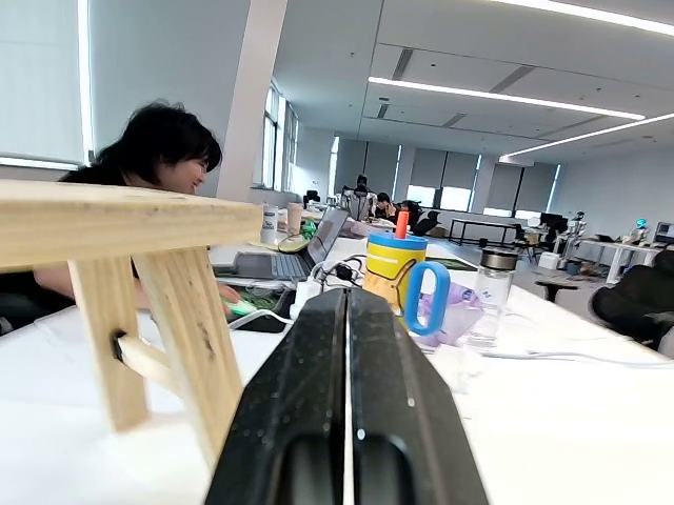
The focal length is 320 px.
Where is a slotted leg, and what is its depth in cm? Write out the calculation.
Location: (176, 278)
Opposite edges: (170, 363), (229, 342)
Size in pixels = √((229 - 170)² + (363 - 342)²) = 63 px
True size ≈ 3.8 cm
Distance = focal length × true size / size in pixels = 320 × 3.8 / 63 = 19.3 cm
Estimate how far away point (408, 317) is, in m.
0.438
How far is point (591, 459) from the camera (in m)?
0.350
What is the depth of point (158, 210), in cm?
14.4
